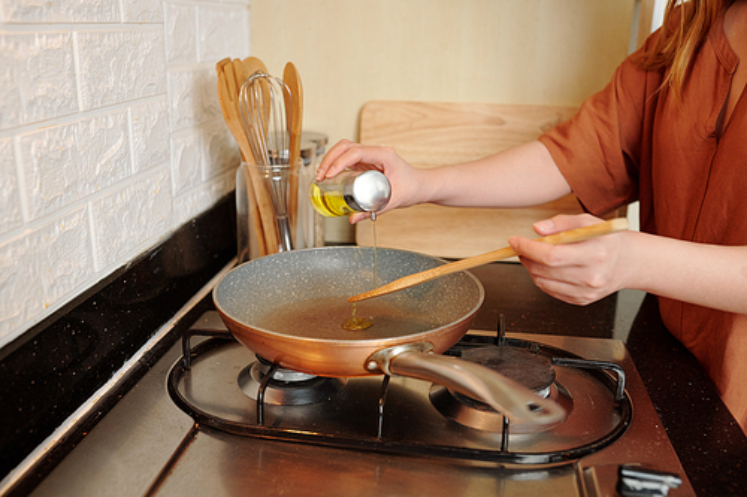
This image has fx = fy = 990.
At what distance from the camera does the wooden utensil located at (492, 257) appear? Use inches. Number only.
37.3
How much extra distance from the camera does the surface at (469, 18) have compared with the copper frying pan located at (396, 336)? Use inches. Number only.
16.3
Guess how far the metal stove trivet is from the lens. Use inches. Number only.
37.4
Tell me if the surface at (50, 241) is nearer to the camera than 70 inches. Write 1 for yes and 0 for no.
1
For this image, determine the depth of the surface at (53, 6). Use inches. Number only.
37.7
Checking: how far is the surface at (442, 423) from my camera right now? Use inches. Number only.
39.3
